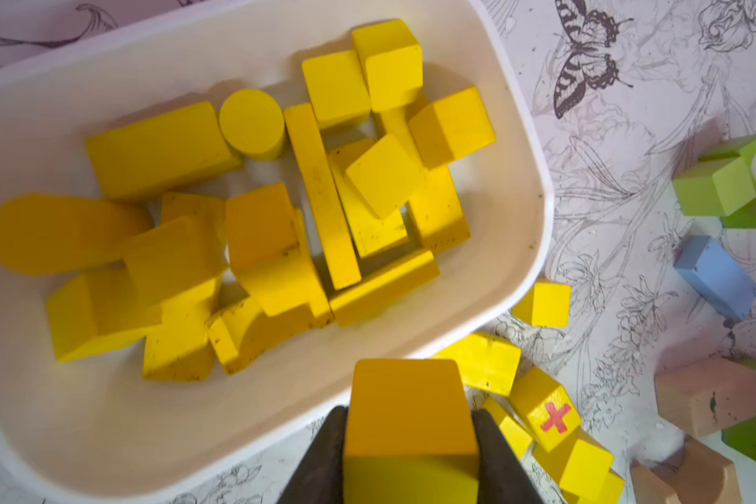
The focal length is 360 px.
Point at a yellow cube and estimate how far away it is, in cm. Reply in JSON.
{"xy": [388, 48], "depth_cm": 17.4}
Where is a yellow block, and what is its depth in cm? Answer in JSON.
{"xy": [171, 150], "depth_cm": 16.9}
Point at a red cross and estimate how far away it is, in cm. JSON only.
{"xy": [555, 413], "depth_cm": 21.7}
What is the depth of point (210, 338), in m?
0.174
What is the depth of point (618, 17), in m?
0.258
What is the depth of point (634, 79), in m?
0.262
